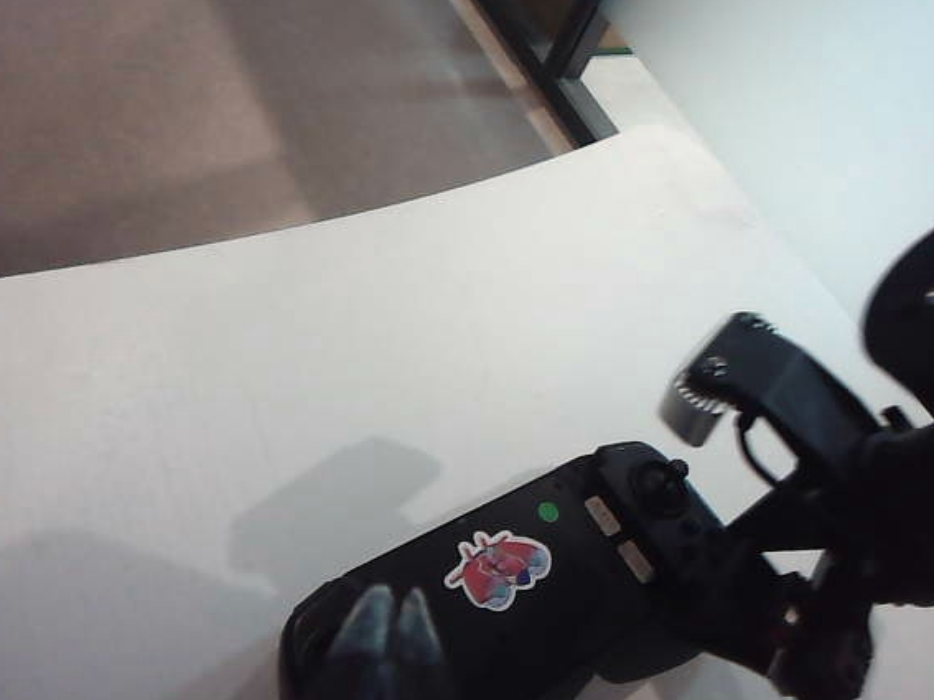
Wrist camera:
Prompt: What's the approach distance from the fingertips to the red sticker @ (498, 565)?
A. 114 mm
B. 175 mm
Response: B.

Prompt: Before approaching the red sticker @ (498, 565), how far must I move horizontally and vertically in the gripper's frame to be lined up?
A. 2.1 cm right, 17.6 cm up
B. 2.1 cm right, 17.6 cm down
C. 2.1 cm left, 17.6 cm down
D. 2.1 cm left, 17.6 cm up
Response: B.

